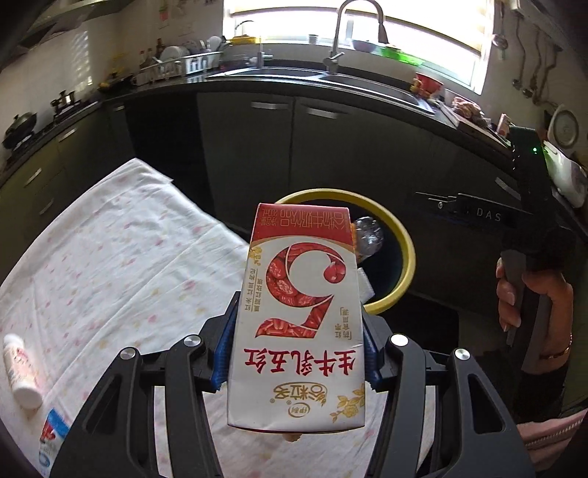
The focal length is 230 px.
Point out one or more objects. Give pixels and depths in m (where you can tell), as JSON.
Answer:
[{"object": "small white bottle", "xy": [20, 371]}, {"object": "yellow-rimmed bin", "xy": [404, 243], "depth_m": 0.314}, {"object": "white flowered cloth", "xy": [110, 265], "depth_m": 0.202}, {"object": "sink counter", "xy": [331, 77], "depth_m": 0.737}]

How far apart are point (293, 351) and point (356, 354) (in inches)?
0.96

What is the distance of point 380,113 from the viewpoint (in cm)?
49.1

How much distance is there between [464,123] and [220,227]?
63.7 centimetres

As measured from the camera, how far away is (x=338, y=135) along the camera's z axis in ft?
1.939

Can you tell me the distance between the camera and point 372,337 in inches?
3.19

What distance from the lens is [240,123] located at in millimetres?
684

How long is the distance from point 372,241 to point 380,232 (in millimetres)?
28

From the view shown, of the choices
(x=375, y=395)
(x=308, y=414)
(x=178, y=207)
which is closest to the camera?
(x=308, y=414)

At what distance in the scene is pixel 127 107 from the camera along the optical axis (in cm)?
79.0

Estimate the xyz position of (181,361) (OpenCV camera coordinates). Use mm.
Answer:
(-37, 40, 62)

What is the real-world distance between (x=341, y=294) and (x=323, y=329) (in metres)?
0.017

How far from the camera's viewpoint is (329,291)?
0.309 ft

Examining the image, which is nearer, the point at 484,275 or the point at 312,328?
the point at 312,328

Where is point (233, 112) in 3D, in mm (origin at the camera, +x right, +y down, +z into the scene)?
(-198, -441, 661)

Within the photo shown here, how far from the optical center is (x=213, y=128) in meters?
0.737

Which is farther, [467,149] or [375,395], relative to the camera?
[467,149]

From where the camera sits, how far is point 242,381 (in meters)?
0.070
